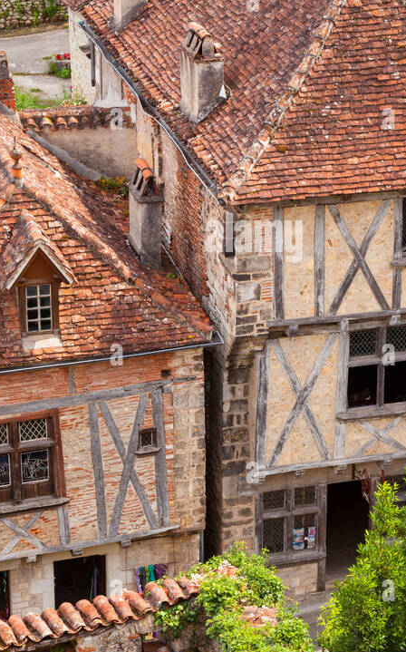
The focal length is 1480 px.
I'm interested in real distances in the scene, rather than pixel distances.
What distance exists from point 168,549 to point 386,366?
4133 millimetres

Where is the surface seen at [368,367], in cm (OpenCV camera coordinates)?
(241, 61, 2154)

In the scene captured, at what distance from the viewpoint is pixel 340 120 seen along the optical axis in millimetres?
19747

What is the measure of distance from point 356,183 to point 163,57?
4.92 m

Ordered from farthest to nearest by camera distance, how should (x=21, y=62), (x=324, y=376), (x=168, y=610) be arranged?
1. (x=21, y=62)
2. (x=324, y=376)
3. (x=168, y=610)

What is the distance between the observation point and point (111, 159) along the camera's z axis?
24.4 m

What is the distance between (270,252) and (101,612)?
5312mm

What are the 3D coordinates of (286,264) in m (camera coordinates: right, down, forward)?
(1.13, -0.83, 19.94)

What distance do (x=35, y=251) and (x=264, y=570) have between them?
4949 mm

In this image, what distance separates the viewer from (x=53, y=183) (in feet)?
72.0

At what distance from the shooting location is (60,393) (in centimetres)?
1986

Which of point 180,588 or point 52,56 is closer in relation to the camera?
point 180,588

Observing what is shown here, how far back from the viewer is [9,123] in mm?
23140

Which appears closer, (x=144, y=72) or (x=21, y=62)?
(x=144, y=72)

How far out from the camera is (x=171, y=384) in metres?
20.4

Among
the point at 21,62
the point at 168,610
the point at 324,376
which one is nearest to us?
the point at 168,610

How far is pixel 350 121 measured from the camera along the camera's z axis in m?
19.8

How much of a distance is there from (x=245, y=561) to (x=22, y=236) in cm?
511

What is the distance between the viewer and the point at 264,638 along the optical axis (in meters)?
16.9

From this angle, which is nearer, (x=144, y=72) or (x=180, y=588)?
(x=180, y=588)

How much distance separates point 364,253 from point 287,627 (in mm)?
5597

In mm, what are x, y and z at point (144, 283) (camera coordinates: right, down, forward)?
(-804, -588, 20391)

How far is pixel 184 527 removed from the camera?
21261mm
